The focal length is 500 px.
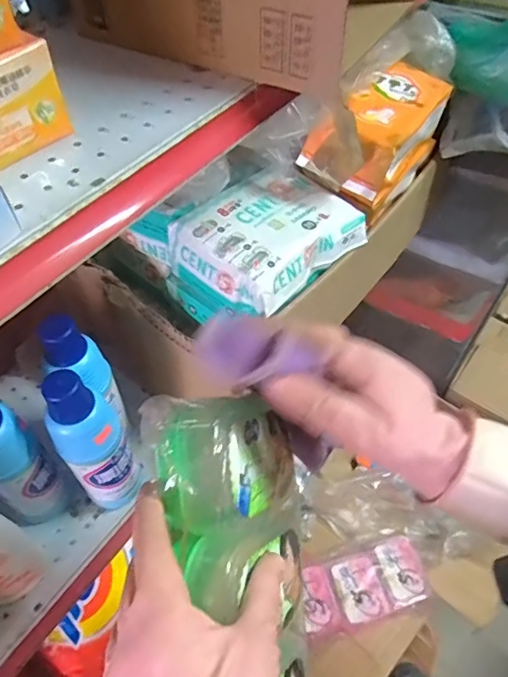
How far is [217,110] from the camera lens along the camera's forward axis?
1.332ft

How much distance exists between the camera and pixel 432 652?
3.305 ft

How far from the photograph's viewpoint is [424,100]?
58.6 cm

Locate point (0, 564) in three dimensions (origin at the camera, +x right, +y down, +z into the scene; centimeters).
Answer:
(-26.0, 23.2, 51.7)

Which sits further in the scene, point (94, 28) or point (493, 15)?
point (493, 15)

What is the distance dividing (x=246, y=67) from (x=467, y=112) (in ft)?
1.270

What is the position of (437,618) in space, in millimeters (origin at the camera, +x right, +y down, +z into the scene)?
(375, 570, 1026)

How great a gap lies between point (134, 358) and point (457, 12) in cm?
61.2

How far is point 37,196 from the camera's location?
0.340 m

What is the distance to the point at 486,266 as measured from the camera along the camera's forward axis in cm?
87.5

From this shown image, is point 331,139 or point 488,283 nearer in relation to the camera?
point 331,139

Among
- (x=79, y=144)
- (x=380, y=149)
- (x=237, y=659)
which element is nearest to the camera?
(x=237, y=659)

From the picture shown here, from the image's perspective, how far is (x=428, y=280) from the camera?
3.236 feet

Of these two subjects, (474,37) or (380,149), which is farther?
(474,37)

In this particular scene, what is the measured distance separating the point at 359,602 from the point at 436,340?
0.539m

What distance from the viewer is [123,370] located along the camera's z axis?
0.746 metres

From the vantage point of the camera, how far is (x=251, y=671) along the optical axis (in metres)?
0.239

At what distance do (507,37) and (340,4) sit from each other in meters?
0.340

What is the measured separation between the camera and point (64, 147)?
37.5cm

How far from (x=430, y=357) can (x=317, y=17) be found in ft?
2.771

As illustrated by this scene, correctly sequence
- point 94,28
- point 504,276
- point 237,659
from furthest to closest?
point 504,276, point 94,28, point 237,659

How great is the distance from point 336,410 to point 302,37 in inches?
11.58

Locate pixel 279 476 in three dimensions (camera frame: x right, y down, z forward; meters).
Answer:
(0.017, 0.093, 0.341)
